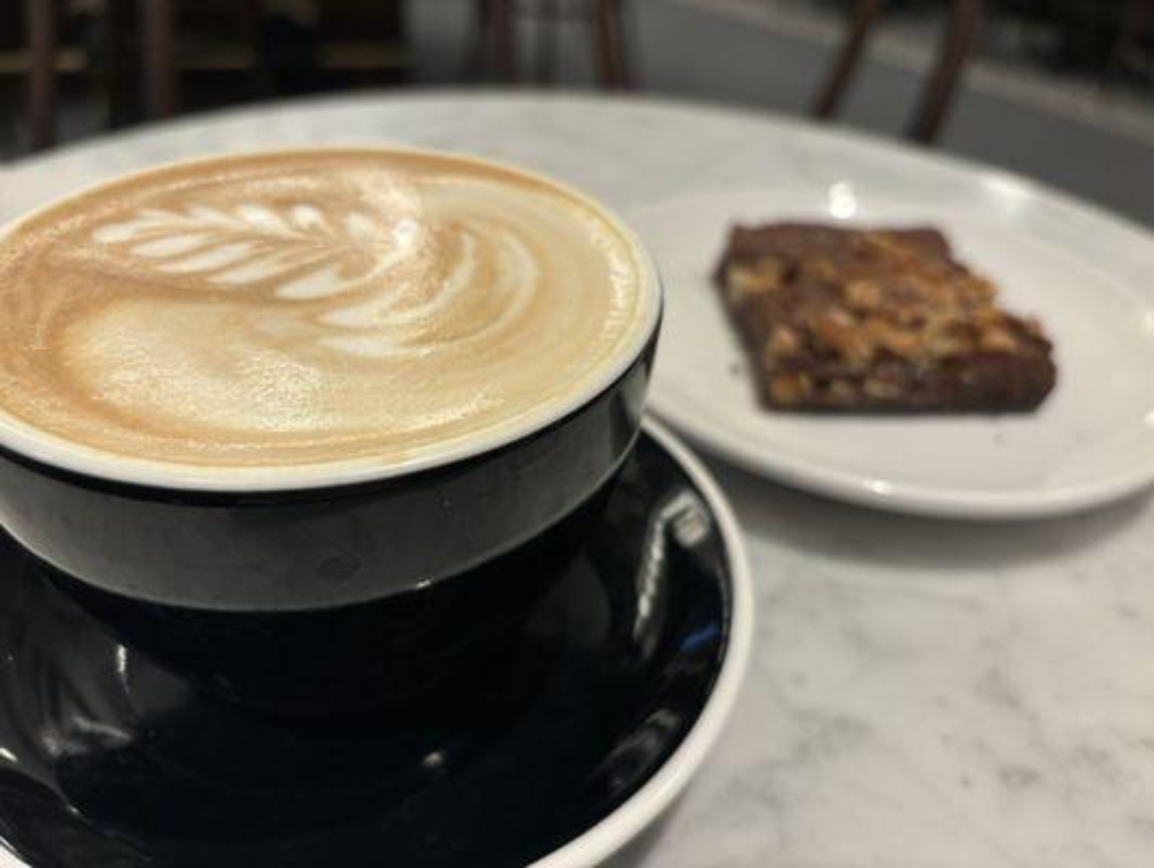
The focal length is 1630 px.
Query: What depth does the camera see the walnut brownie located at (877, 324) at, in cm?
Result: 36.0 cm
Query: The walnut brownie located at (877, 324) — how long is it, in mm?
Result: 78 mm
